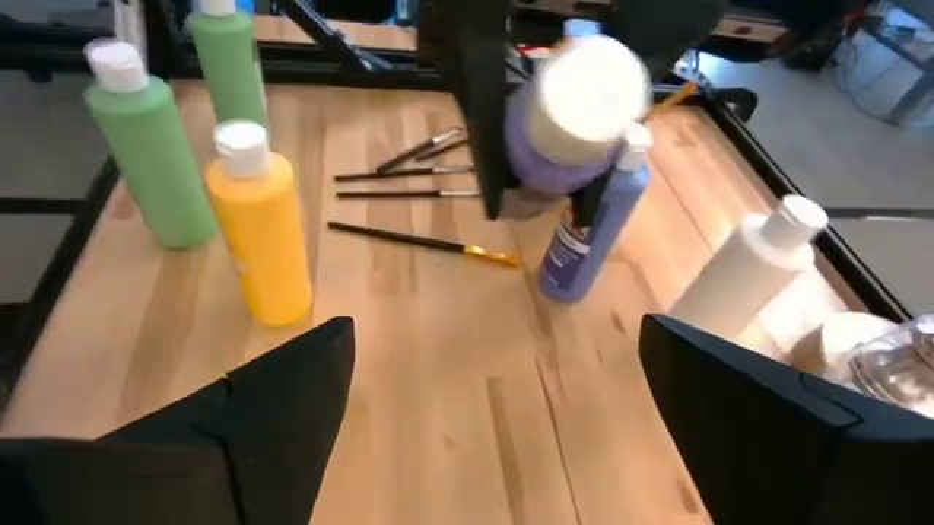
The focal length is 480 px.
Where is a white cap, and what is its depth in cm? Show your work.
Location: (114, 59)
Edge pixels: (106, 40), (127, 93)
Apparent span = √((127 − 106)² + (93 − 40)²) = 57 px
Actual span ≈ 3.5 cm
Distance = focal length × actual span / apparent span = 480 × 3.5 / 57 = 29.5 cm
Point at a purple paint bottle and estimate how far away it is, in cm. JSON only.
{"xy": [581, 245], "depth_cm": 36.9}
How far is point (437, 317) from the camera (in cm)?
39.4
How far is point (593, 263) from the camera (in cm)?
38.4
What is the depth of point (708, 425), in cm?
8.3
